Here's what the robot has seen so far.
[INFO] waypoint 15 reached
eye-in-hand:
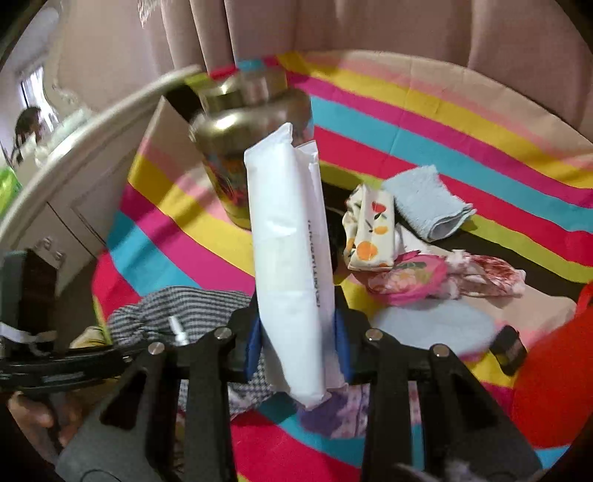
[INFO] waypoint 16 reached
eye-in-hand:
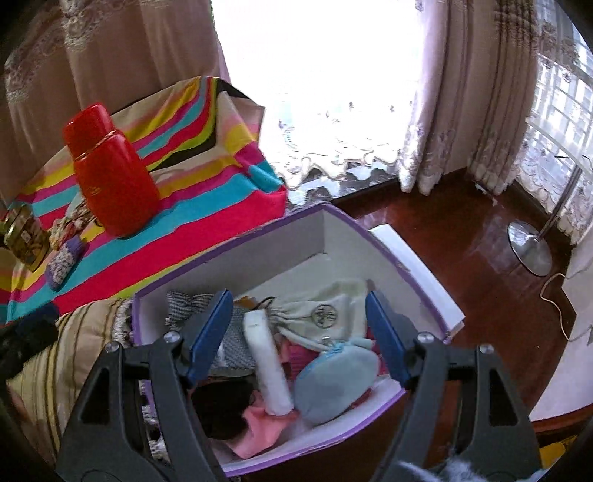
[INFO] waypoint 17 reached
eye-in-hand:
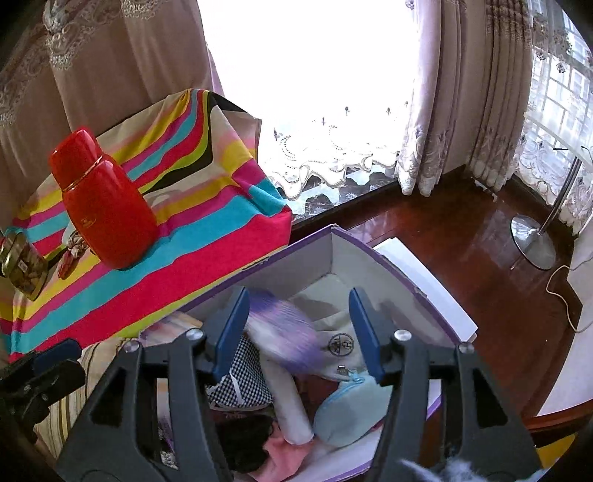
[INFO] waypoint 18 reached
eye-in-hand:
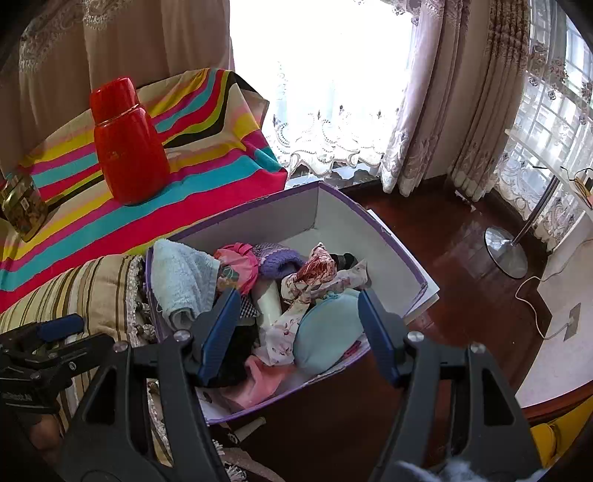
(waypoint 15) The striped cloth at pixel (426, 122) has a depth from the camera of 33 centimetres.
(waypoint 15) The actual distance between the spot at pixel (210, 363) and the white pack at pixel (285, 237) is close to 6 centimetres.
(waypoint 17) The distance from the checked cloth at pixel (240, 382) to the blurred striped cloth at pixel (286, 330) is 8 centimetres.
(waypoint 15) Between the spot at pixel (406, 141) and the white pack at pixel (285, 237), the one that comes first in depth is the white pack at pixel (285, 237).
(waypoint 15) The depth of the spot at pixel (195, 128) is 20 centimetres.
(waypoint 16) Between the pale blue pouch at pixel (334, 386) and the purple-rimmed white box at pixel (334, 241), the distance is 21 centimetres.
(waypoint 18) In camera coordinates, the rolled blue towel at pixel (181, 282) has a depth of 21 centimetres.
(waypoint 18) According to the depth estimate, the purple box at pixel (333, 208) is 38 centimetres from the camera.
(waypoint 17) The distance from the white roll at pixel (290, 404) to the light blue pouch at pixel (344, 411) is 6 centimetres.
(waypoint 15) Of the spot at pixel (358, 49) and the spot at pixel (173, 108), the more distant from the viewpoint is the spot at pixel (358, 49).
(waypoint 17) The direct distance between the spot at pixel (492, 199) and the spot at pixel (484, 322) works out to 96 centimetres.
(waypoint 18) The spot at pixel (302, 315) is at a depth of 28 centimetres.
